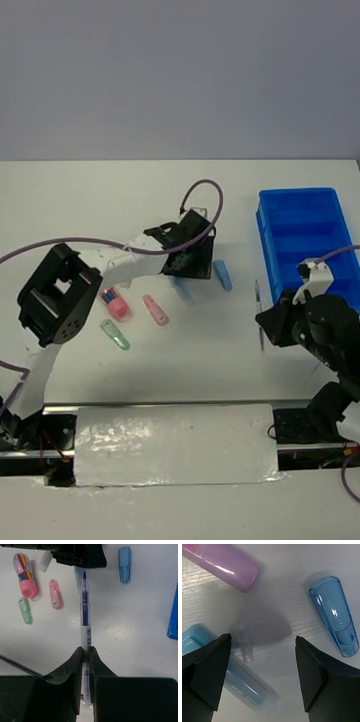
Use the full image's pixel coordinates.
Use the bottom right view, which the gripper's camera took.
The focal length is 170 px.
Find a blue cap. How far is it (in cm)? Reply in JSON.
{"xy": [335, 616], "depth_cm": 14.9}
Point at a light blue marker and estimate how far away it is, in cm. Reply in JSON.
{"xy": [234, 677], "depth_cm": 15.4}
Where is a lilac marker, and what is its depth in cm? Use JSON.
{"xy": [204, 547], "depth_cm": 11.4}
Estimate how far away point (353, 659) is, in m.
0.183
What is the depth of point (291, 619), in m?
0.157
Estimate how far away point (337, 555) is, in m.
0.146
